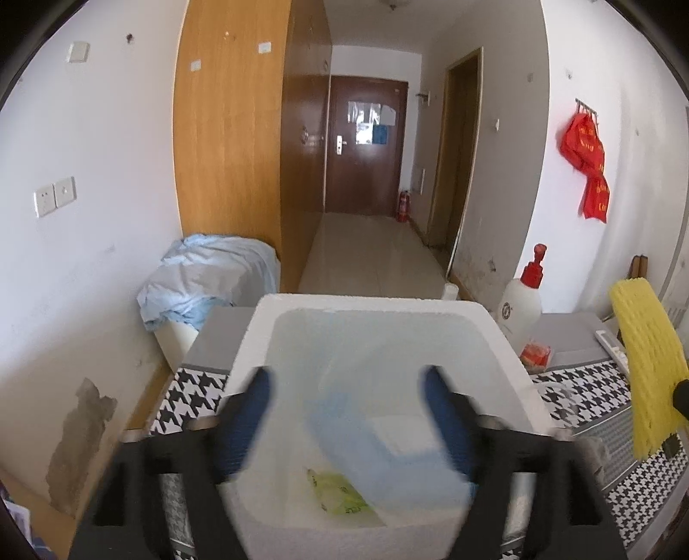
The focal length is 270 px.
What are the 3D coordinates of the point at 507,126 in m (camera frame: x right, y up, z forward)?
(0.980, 1.053, 1.133)

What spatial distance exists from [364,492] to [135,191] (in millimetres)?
1264

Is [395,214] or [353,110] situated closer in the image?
[353,110]

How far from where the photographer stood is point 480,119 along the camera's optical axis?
142.9cm

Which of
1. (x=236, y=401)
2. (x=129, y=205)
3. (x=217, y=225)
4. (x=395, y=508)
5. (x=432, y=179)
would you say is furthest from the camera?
(x=432, y=179)

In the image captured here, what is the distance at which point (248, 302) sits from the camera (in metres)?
1.048

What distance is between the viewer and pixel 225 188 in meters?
1.129

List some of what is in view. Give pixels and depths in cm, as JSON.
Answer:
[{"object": "white foam box", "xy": [504, 346], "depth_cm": 15.9}, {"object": "blue face mask", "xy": [345, 414], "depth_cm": 24.0}]

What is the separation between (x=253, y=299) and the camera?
1.104m

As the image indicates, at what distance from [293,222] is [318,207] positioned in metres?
1.380

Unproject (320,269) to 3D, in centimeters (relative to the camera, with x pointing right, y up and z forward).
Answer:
(-21.8, 24.7, 219.4)

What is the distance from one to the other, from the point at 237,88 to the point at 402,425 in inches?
53.93

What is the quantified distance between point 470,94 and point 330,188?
2.260 metres

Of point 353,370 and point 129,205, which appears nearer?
point 353,370

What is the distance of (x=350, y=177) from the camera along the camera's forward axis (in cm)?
339.4

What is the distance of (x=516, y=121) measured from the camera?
3.379ft

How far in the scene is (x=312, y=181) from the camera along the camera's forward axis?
224.6cm

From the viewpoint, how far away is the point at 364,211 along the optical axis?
3668 millimetres
